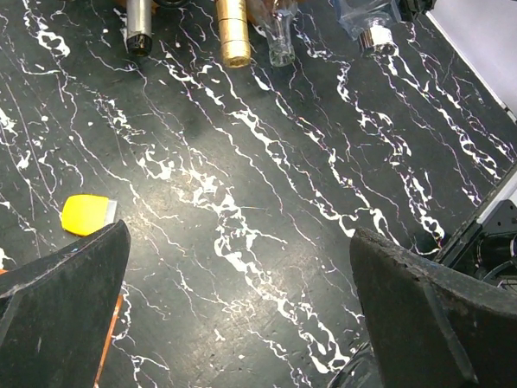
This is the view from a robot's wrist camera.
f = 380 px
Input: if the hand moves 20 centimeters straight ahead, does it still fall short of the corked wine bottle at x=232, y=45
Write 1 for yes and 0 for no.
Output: 1
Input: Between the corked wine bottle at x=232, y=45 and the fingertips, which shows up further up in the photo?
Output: the corked wine bottle at x=232, y=45
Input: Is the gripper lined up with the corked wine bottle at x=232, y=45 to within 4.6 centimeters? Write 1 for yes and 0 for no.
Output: 0
